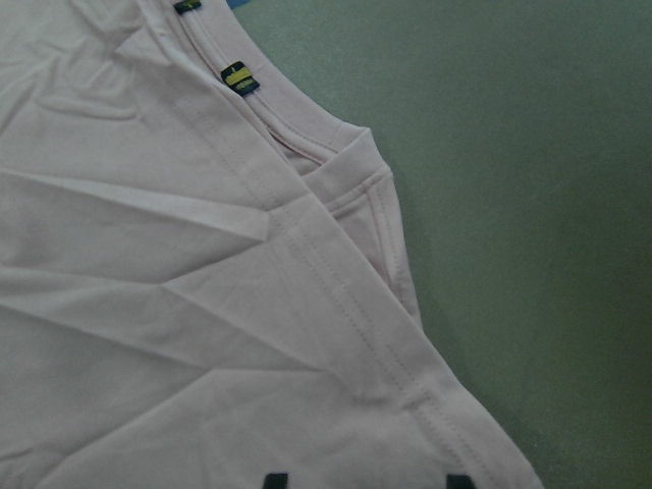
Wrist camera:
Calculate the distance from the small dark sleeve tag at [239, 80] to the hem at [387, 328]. 130 mm.
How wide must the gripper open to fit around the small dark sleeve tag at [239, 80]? 12 mm.
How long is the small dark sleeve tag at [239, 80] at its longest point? 18 mm.
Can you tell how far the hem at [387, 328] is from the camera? 182 mm.
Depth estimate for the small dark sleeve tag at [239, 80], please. 217 mm.
